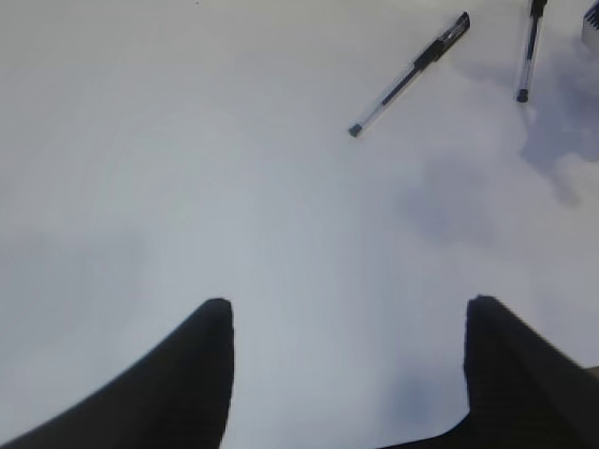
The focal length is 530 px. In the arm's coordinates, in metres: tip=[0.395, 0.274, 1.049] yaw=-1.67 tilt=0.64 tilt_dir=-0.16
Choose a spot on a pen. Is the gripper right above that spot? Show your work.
Pen: pixel (448, 39)
Where the gripper would land: (325, 339)
Offset right in the image ≈ 0.101 m
Offset up in the image ≈ 0.248 m
Image right, in the arm's axes = (cos(yaw), sin(yaw)) = (cos(-1.67), sin(-1.67)) = (-0.099, -0.995)
Image up, in the arm's axes = (-sin(yaw), cos(yaw)) = (0.995, -0.099)
Move = offset right × image right + offset up × image up = 0.101 × (-0.099, -0.995) + 0.248 × (0.995, -0.099) = (0.237, -0.125) m
Goal = tip + move = (0.395, 0.274) + (0.237, -0.125) = (0.632, 0.149) m
Length of the move = √(0.237² + (-0.125)²) = 0.268 m
Lined up (within 0.02 m)? 0.268 ≥ 0.02, so no
